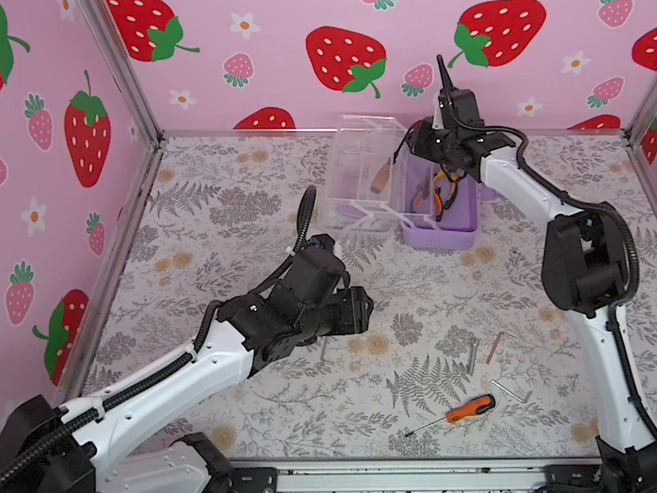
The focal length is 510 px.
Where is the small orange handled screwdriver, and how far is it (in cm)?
(488, 401), 82.5 cm
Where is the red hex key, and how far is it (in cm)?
(491, 355), 89.4 cm
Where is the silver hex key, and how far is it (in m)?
(500, 386), 0.857 m
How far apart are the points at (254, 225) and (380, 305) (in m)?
0.322
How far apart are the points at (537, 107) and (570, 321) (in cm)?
67.9
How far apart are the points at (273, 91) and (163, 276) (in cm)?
47.9
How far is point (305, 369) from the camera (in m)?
0.881
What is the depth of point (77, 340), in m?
0.961
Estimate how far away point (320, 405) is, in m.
0.843
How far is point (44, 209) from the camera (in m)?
0.868
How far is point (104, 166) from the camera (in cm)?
106.1
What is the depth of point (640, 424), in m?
0.656
